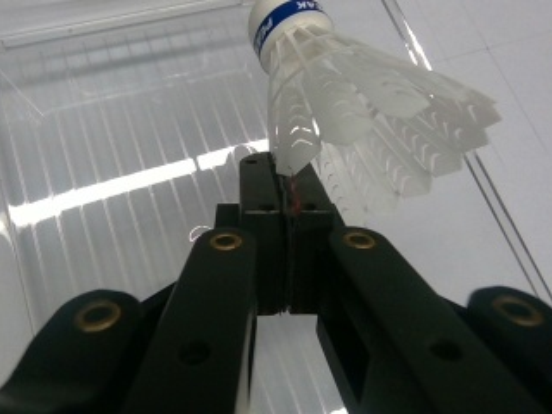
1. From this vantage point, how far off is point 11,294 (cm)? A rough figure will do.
Its depth is about 15 cm.
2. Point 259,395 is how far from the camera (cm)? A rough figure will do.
It's 16 cm away.
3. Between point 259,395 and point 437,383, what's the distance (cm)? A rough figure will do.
It comes to 12 cm.
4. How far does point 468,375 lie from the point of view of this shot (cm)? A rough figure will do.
That's 5 cm.
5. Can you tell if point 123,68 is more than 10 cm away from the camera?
yep
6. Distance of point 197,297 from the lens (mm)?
About 63 mm from the camera.
